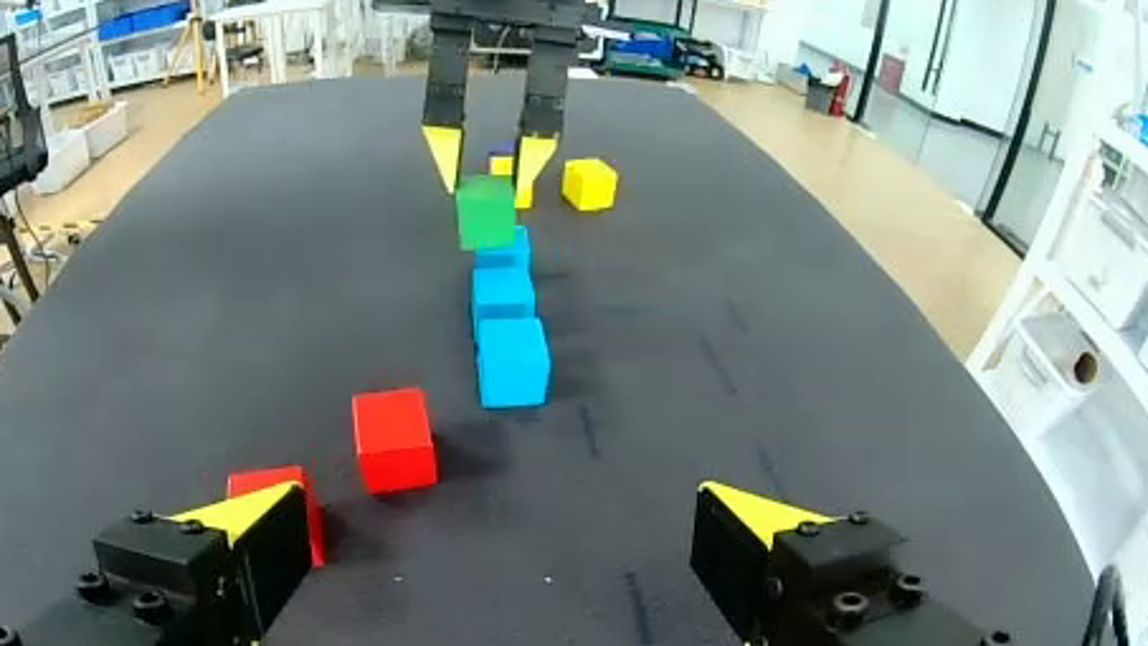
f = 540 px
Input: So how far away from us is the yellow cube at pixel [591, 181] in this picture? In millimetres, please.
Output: 397 millimetres.
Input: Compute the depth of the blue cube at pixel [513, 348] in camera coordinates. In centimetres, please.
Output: 24.1 centimetres.
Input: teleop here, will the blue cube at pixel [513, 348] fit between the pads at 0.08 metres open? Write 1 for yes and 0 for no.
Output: 1
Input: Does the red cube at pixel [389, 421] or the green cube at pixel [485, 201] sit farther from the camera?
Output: The green cube.
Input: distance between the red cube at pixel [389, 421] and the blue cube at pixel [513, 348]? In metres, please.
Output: 0.067 metres.
